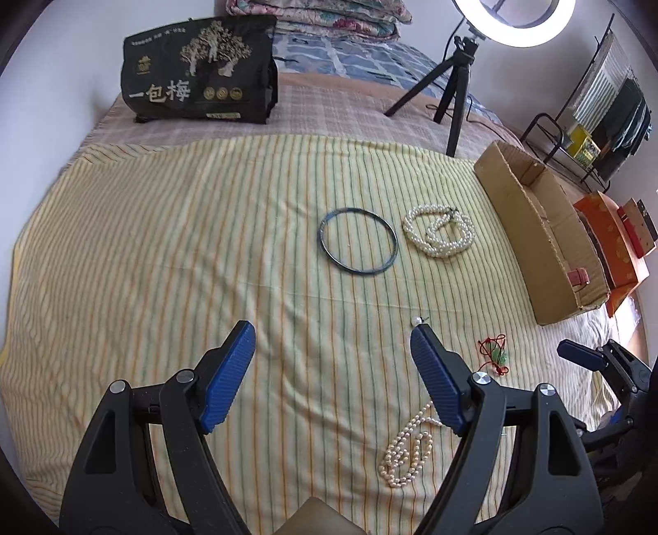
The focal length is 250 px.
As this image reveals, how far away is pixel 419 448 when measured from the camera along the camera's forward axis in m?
0.141

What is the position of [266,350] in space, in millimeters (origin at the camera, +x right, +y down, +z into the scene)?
(-43, 61, 160)

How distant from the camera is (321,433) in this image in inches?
5.50

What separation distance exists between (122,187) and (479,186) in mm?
450

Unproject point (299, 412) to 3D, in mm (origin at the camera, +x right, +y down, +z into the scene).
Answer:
(-20, 100, 145)

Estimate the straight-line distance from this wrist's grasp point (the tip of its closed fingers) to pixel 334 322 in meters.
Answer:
0.050

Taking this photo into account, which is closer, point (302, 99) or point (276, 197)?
point (276, 197)

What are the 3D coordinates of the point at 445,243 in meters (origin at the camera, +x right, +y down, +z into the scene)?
(0.109, -0.015, 0.223)

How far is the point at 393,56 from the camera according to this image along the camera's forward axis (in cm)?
73.0

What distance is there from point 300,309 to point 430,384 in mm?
113

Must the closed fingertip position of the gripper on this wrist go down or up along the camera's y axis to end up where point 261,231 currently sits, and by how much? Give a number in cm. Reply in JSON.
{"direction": "up", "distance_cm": 5.8}

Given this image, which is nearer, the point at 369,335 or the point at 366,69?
the point at 369,335

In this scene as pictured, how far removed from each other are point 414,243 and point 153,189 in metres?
0.260

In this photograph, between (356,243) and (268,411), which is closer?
(268,411)

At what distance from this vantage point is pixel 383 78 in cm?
51.7

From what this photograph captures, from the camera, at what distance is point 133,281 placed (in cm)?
15.8

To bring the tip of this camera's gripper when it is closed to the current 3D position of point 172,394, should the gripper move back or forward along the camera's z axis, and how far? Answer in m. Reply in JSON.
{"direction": "back", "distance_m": 0.071}

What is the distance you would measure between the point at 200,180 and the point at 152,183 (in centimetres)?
5.5

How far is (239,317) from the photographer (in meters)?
0.166

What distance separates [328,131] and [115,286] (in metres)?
0.294

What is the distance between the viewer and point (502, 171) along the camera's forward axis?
0.256 m

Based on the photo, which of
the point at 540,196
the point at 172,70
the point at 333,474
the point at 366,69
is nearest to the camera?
the point at 333,474

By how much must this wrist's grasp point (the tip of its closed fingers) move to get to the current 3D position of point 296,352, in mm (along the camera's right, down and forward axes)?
(-23, 28, 34)

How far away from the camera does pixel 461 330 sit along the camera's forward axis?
7.66 inches

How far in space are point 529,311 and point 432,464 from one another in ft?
0.645

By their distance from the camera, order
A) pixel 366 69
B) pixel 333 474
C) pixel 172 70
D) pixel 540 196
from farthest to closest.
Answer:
pixel 366 69
pixel 540 196
pixel 172 70
pixel 333 474

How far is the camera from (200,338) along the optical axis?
0.502ft
